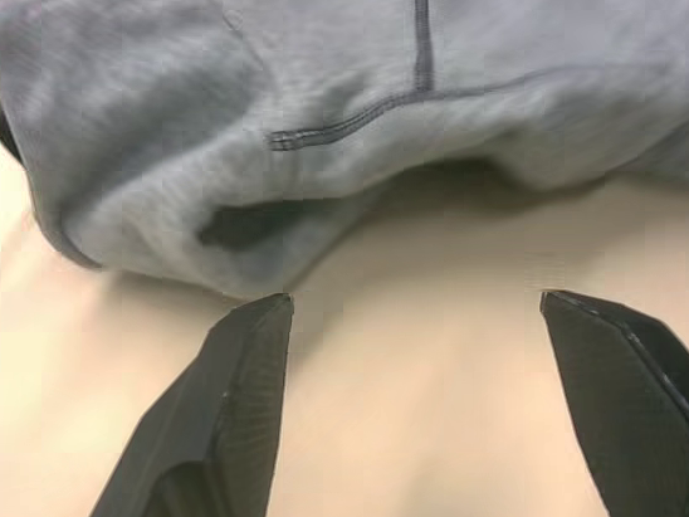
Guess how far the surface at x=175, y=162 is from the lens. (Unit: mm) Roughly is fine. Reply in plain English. About 142 mm from the camera.
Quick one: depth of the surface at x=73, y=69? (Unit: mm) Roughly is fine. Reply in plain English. 142 mm from the camera.
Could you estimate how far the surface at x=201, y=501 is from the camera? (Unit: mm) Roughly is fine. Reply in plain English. About 59 mm.
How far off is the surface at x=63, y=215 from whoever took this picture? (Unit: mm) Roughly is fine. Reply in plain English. Its depth is about 155 mm.
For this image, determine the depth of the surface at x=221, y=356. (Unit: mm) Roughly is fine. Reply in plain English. Maybe 71 mm.
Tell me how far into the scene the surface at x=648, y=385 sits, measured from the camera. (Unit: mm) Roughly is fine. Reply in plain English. Approximately 65 mm.
